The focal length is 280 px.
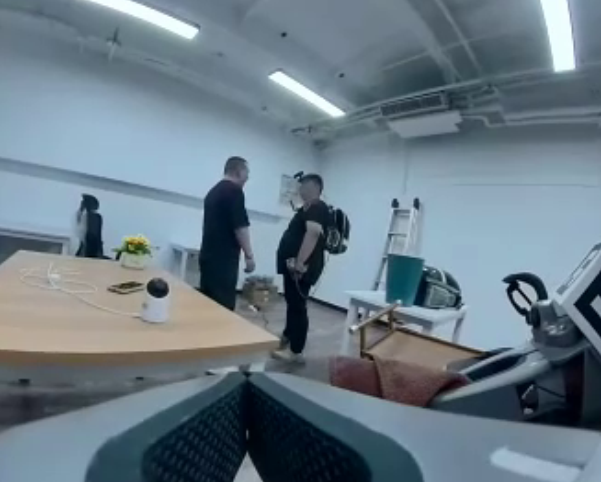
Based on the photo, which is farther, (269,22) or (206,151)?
(206,151)

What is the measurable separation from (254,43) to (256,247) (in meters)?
3.08

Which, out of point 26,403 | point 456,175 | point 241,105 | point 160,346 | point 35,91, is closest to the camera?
point 160,346

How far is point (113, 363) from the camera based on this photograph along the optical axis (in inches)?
17.22

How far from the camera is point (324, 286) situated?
4.85 meters

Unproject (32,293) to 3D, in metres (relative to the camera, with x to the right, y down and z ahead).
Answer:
(-0.748, 0.154, 0.557)

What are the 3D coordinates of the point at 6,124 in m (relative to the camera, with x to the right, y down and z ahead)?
(-3.234, -1.369, 1.926)

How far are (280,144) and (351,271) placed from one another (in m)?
2.52

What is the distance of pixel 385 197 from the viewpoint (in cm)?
441.6

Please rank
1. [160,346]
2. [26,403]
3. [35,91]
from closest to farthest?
1. [160,346]
2. [26,403]
3. [35,91]

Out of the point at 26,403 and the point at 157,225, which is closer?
the point at 26,403

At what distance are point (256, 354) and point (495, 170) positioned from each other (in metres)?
3.99

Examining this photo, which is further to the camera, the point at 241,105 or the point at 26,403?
the point at 241,105

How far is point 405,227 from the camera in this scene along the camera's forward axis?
410.3cm

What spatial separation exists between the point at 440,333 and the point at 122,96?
208.39 inches

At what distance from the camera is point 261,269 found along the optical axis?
4.83 m

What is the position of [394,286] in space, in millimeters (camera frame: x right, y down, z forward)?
(552, 261, 1626)

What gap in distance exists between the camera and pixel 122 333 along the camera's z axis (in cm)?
52.4

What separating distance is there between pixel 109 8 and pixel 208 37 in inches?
47.44

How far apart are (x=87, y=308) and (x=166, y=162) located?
3.36 metres

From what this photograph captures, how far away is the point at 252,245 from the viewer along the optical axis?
4.64m

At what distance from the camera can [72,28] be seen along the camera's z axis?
199.7 centimetres

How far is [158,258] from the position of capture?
3583mm
